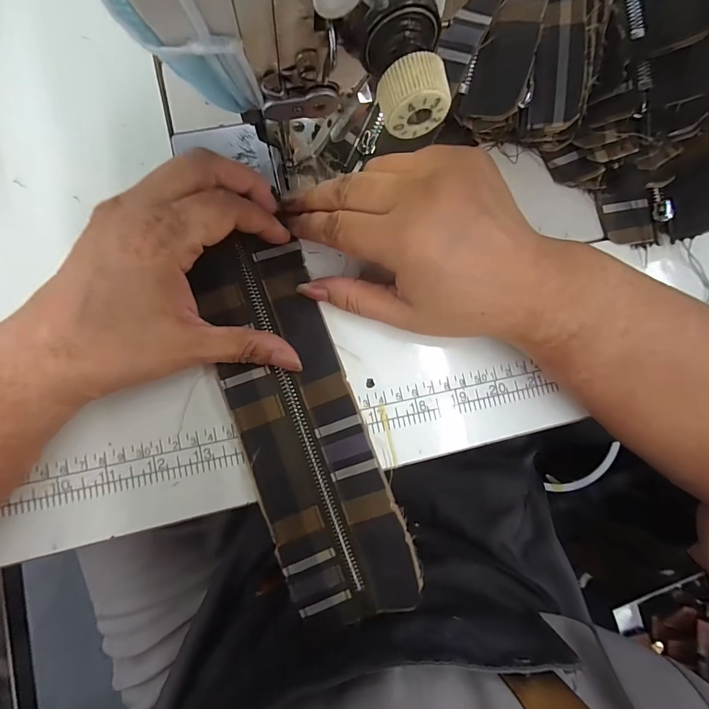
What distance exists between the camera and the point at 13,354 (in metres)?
0.151

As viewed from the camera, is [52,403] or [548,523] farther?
[548,523]

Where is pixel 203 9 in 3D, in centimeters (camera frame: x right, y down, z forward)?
(-4.1, -9.4, 10.1)

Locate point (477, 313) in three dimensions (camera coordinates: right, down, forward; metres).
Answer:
(0.062, -0.021, 0.188)

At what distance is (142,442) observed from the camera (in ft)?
0.675

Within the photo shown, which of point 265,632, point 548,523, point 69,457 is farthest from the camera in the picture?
point 548,523

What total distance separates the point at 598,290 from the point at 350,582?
0.204 meters

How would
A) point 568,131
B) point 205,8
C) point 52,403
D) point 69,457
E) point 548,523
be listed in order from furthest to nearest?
point 548,523, point 568,131, point 69,457, point 52,403, point 205,8

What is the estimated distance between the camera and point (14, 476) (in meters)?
0.162

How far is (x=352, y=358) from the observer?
22.1 centimetres

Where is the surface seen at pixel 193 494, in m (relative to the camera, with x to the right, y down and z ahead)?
(-0.088, 0.077, 0.203)

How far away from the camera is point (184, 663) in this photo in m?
0.288

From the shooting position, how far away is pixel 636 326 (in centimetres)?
18.2

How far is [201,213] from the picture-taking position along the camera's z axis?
6.64 inches

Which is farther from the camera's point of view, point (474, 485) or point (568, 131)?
point (474, 485)

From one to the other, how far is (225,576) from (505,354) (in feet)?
0.930

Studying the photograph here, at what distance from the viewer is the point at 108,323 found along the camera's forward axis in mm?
160

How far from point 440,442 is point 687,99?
9.51 inches

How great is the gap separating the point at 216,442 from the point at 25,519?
0.103 meters

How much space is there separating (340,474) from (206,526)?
0.599ft

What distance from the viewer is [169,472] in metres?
0.205

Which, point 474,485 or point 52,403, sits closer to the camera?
point 52,403

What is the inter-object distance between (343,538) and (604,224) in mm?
255
